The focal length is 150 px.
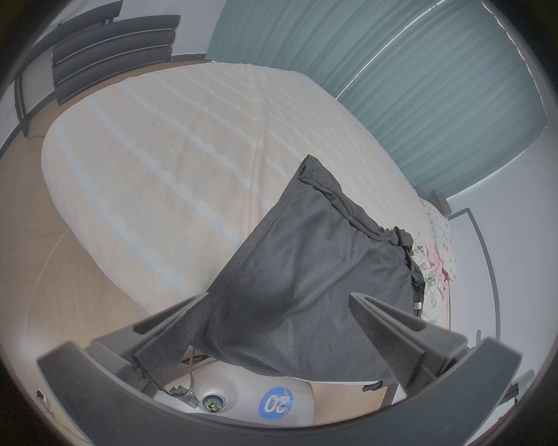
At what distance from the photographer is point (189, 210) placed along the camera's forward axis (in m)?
0.154

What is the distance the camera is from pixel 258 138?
0.831 ft

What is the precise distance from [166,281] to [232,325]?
2.97 inches

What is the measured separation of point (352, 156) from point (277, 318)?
1.723 ft

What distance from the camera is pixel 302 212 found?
0.729 ft

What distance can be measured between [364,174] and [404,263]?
310mm

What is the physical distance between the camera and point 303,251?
0.196 m

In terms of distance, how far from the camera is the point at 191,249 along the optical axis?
0.462ft

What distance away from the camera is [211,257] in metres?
0.148

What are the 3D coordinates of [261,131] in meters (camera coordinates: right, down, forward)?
(-0.031, -0.173, 0.261)

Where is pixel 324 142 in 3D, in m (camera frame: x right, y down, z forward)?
(0.133, -0.228, 0.389)

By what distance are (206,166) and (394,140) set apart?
5.731ft

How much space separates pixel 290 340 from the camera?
0.142 m

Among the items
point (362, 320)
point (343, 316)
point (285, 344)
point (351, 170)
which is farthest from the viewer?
point (351, 170)

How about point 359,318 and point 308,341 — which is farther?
point 308,341

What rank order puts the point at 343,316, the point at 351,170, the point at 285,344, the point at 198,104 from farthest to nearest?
the point at 351,170, the point at 198,104, the point at 343,316, the point at 285,344

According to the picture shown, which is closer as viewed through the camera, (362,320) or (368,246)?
(362,320)

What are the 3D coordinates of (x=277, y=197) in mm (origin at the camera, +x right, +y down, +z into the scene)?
(-1, -38, 225)

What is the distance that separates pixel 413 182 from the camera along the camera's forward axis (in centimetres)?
133.7

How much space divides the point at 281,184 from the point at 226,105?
0.710ft

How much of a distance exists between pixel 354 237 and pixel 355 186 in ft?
0.575

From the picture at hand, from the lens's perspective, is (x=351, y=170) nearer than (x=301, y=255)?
No

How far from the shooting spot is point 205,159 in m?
0.187
